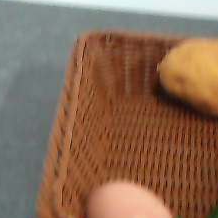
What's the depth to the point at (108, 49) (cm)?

43.6 centimetres

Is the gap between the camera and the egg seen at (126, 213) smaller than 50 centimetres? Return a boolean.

true

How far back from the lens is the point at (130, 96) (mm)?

444 millimetres

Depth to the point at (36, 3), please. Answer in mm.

712 millimetres

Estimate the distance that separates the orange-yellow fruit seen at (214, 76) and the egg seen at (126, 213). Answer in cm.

18.2 centimetres

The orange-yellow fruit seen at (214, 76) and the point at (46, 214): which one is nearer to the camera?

the point at (46, 214)

